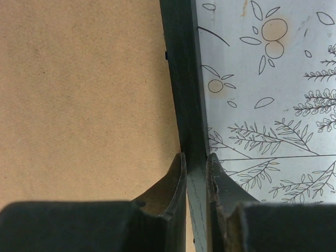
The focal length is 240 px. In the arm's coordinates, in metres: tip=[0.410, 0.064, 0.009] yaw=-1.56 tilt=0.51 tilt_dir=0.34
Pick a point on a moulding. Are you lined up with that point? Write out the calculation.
Moulding: at (185, 76)
Spot straight below the gripper: (197, 155)
Gap right in the image ≈ -0.005 m
Gap up in the image ≈ 0.052 m
Image right, in the arm's axes = (cos(yaw), sin(yaw)) = (cos(-1.56), sin(-1.56)) = (0.011, -1.000)
Image up, in the arm's axes = (-sin(yaw), cos(yaw)) = (1.000, 0.011)
Move = gap right × image right + gap up × image up = -0.005 × (0.011, -1.000) + 0.052 × (1.000, 0.011) = (0.052, 0.006) m
Target = tip + move = (0.410, 0.064) + (0.052, 0.006) = (0.462, 0.070) m
Length of the move = √(0.052² + 0.006²) = 0.052 m
Lined up (within 0.02 m)? 0.052 ≥ 0.02, so no
